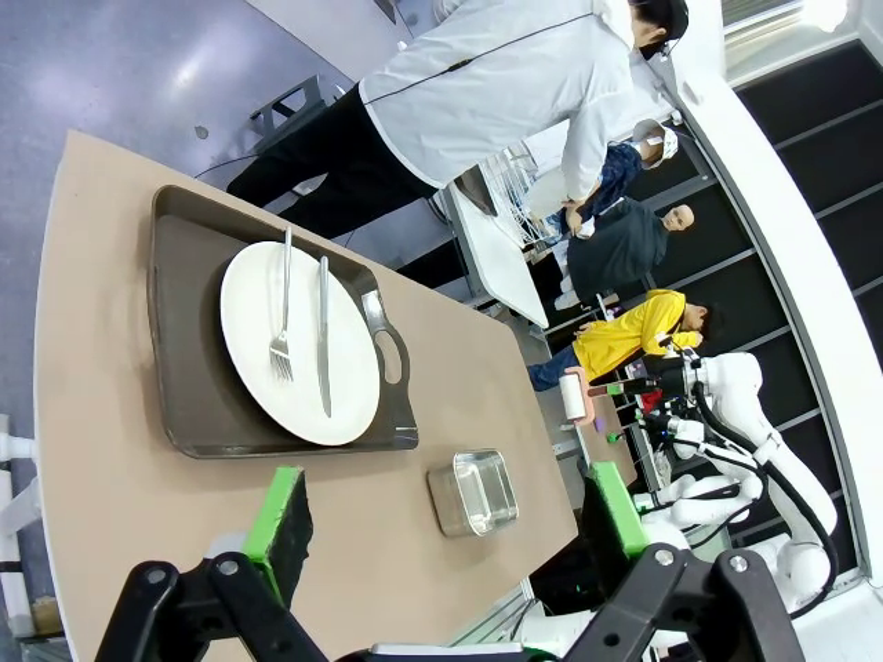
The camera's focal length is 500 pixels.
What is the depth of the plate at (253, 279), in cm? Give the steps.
Real span ≈ 25.3 cm
Edge pixels: (239, 253), (360, 435)
Apparent span = √((360 − 239)² + (435 − 253)²) = 219 px
Depth = focal length × real span ÷ apparent span = 500 × 25.3 ÷ 219 = 57.8 cm
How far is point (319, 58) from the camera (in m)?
3.002
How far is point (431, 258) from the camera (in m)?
2.574
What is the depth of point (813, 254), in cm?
303.4
